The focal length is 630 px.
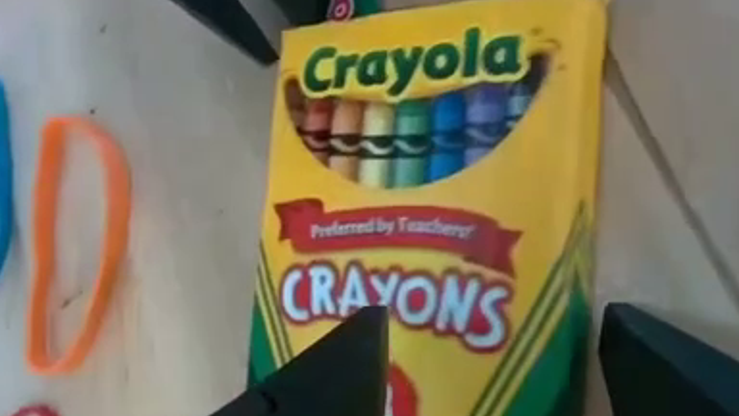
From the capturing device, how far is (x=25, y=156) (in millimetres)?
213

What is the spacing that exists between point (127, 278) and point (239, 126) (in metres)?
0.054

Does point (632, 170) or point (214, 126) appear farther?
point (214, 126)

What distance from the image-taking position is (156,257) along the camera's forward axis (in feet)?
0.568

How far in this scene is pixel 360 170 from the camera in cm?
13.0

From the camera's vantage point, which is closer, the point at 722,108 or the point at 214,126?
the point at 722,108

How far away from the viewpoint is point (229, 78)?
166 mm

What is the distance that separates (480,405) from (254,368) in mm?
54

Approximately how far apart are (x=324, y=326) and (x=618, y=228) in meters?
0.062

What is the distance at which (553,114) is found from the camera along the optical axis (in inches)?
4.31

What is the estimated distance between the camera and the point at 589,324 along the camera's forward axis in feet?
0.353

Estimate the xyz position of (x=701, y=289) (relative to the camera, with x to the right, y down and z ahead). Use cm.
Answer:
(5.6, 1.4, 9.9)

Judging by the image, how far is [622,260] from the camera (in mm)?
107

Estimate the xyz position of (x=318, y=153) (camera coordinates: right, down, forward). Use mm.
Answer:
(-10, -12, 137)

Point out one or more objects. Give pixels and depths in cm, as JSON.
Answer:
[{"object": "box", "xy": [424, 276], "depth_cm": 11.9}]

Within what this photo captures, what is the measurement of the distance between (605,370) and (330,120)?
7.5cm

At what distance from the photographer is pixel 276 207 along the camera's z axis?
142mm

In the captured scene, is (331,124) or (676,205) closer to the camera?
(676,205)
